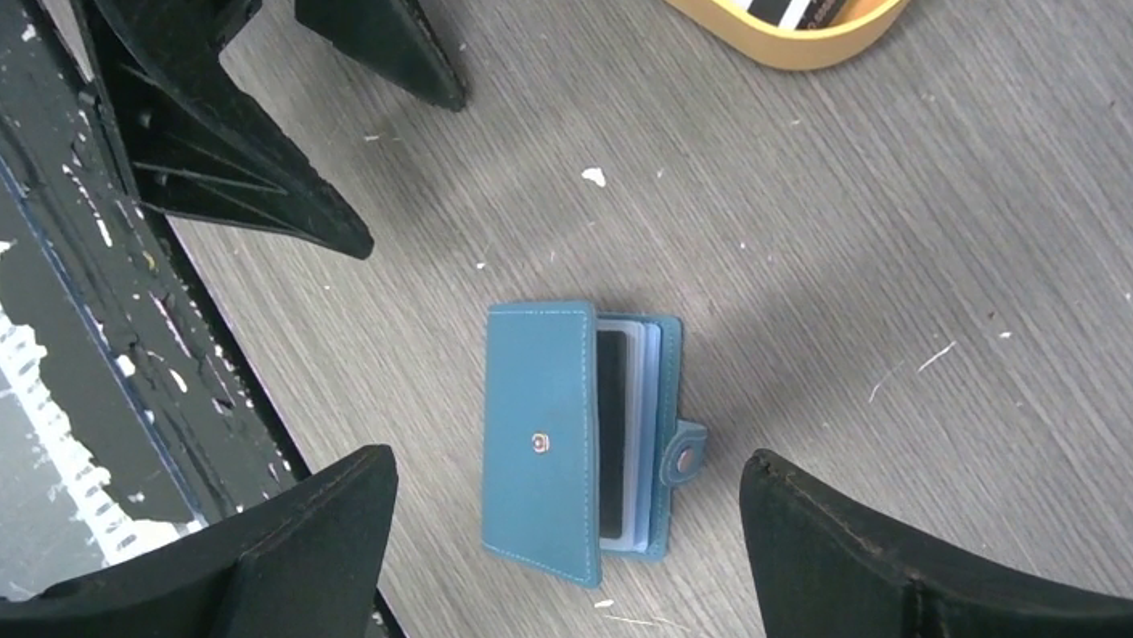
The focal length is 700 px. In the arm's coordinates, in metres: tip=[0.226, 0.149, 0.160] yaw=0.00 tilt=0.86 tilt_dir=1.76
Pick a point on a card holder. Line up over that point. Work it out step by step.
Card holder: at (540, 474)
Going straight down, the gripper lands at: (642, 410)
Offset right in the image ≈ -0.035 m
Offset up in the image ≈ -0.022 m
Image right, in the arm's axes = (cos(yaw), sin(yaw)) = (cos(0.00), sin(0.00)) = (1.000, 0.000)
Image up, in the arm's axes = (-sin(yaw), cos(yaw)) = (0.000, 1.000)
Move = offset right × image right + offset up × image up = -0.035 × (1.000, 0.000) + (-0.022) × (0.000, 1.000) = (-0.035, -0.022) m
Target = tip + move = (0.226, 0.149) + (-0.035, -0.022) = (0.191, 0.127) m
Distance to move = √((-0.035)² + (-0.022)²) = 0.041 m
Already lined up (within 0.02 m)? 0.041 ≥ 0.02, so no
